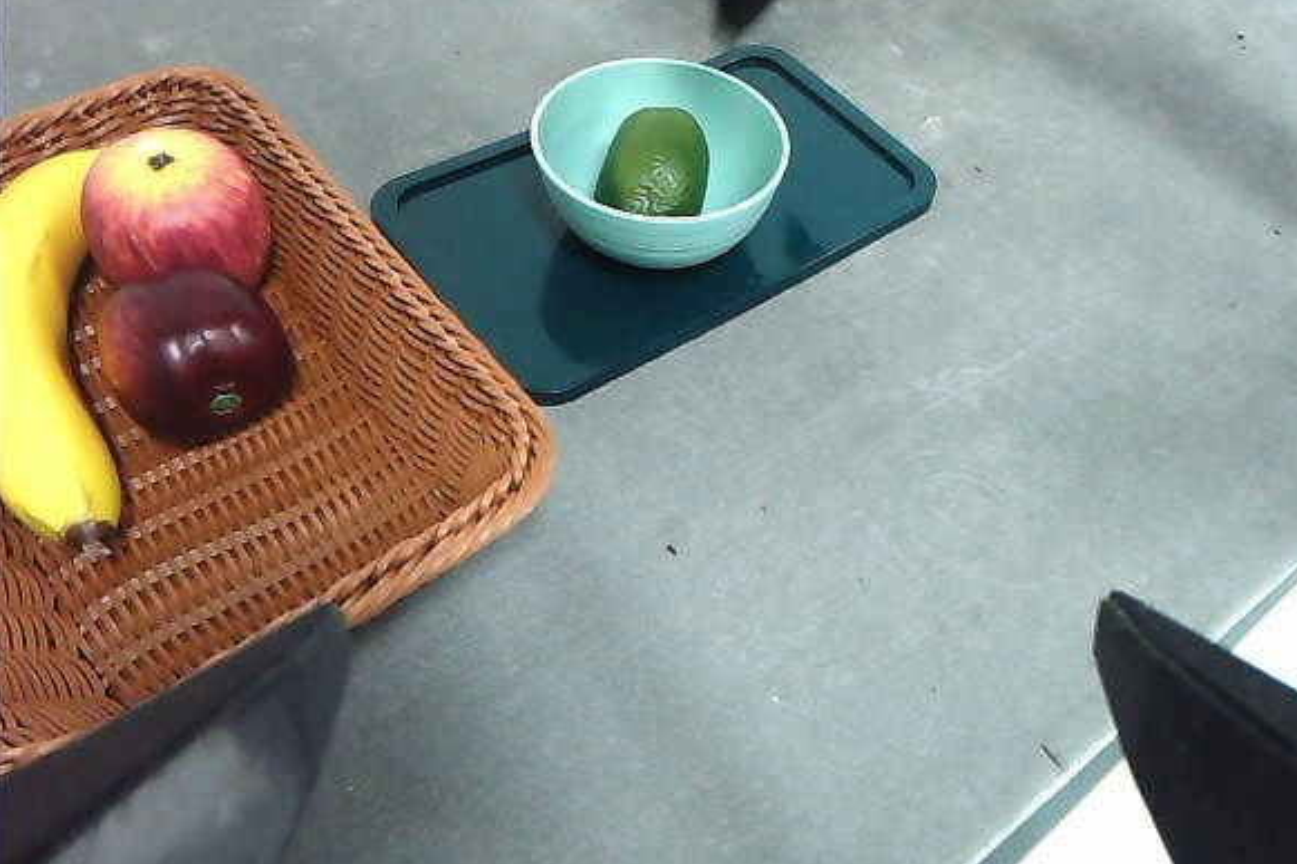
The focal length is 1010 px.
If the avocado were picked up and set down at the brown wicker basket at (420, 447), it would have traveled across the image to the left.
Carrying the pale teal bowl at (740, 199) to the red apple means a horizontal move to the left in the frame.
Relative to the dark purple round fruit at (197, 353), the brown wicker basket at (420, 447) is on the right in the image.
